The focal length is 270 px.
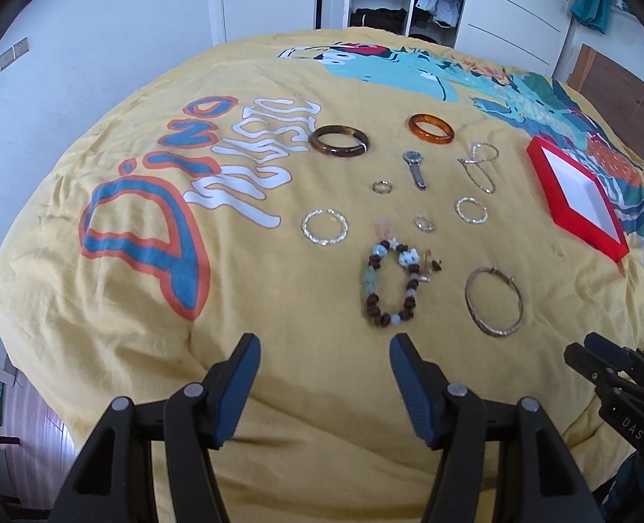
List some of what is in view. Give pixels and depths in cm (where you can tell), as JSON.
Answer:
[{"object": "small watch", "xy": [415, 167], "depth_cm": 30.3}, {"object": "open closet", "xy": [382, 7]}, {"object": "beaded bracelet", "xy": [390, 286]}, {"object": "chain", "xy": [471, 162]}, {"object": "yellow bedspread", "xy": [286, 366], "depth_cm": 16.9}, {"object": "amber bangle", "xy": [431, 128]}]

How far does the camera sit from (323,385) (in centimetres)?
16.3

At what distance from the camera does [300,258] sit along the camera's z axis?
21.4 centimetres

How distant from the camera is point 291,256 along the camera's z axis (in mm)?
215

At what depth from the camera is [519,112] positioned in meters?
0.485

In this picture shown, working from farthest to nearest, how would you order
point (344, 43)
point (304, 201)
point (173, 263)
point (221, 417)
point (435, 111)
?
1. point (344, 43)
2. point (435, 111)
3. point (304, 201)
4. point (173, 263)
5. point (221, 417)

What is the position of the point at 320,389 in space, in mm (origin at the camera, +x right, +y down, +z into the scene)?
(-1, 85, 162)

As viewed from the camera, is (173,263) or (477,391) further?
(173,263)

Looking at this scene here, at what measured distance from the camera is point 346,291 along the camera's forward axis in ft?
0.657

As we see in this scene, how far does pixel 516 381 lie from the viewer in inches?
6.39

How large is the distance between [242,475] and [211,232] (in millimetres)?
190

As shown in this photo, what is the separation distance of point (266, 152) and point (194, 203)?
0.106m

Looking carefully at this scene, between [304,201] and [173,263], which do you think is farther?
[304,201]

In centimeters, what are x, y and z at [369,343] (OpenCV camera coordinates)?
(3.3, 5.8, 17.9)

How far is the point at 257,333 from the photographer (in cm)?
17.9

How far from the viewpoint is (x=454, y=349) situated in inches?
7.04

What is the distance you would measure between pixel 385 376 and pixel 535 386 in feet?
0.485

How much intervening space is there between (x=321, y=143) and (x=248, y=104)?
0.175 metres
